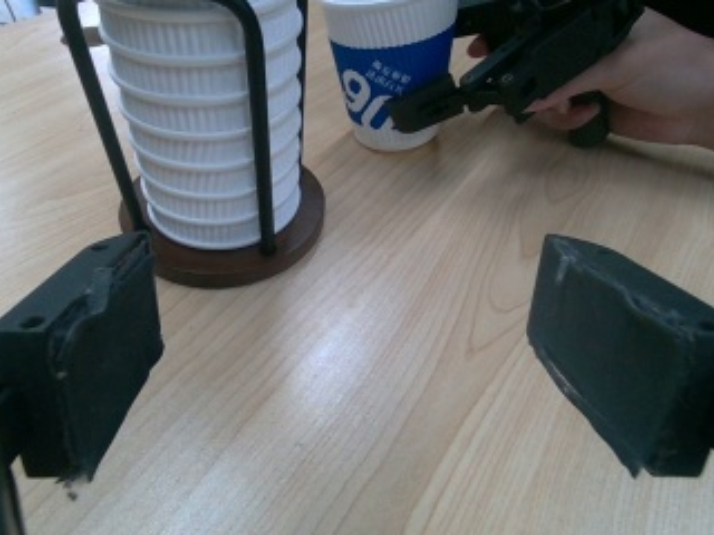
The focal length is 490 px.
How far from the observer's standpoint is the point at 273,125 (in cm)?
19.4

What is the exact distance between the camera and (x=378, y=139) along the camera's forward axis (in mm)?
304

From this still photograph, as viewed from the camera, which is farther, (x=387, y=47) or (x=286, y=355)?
(x=387, y=47)

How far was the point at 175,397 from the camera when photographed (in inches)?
7.28

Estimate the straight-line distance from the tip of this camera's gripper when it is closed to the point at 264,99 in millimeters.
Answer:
93

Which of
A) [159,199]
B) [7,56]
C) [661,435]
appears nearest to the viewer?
[661,435]

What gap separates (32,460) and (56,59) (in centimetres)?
42.1

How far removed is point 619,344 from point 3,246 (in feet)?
0.883

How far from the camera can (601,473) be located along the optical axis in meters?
0.183

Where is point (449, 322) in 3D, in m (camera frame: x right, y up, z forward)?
(0.041, -0.025, 0.225)

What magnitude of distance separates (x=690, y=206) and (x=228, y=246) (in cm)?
26.9

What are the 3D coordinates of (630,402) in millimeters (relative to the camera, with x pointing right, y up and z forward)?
(42, -21, 79)

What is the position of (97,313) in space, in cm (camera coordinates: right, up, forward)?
(-4.2, -0.7, 7.4)

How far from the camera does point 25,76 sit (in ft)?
1.161

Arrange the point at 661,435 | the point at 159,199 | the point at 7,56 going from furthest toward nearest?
1. the point at 7,56
2. the point at 159,199
3. the point at 661,435

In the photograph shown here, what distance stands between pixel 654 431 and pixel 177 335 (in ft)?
0.586

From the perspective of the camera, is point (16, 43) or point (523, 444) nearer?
point (523, 444)

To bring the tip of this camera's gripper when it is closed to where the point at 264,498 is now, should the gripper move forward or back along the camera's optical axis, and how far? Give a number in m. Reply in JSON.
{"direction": "forward", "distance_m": 0.051}

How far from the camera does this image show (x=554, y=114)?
1.021 ft

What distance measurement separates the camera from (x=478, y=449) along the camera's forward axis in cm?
18.4

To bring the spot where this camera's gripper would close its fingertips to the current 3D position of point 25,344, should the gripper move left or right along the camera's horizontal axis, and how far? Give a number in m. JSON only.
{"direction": "left", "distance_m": 0.046}

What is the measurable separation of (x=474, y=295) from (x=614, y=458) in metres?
0.086

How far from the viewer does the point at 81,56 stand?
164 millimetres

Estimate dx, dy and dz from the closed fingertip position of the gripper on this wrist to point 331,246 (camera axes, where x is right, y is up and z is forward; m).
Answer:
(-0.014, 0.013, 0.139)

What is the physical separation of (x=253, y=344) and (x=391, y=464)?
0.244 ft

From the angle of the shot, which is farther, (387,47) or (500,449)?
(387,47)

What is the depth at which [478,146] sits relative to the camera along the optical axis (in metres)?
0.331
